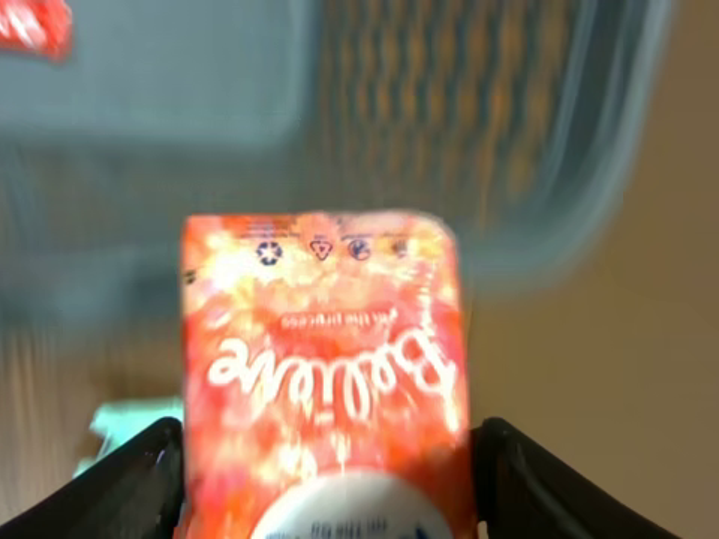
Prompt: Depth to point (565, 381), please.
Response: That's 0.583 m.

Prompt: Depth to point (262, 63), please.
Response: That's 0.366 m.

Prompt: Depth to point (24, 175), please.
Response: That's 0.293 m.

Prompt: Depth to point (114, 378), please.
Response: That's 0.392 m.

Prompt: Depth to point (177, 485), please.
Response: That's 0.086 m.

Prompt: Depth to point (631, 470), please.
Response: That's 0.533 m.

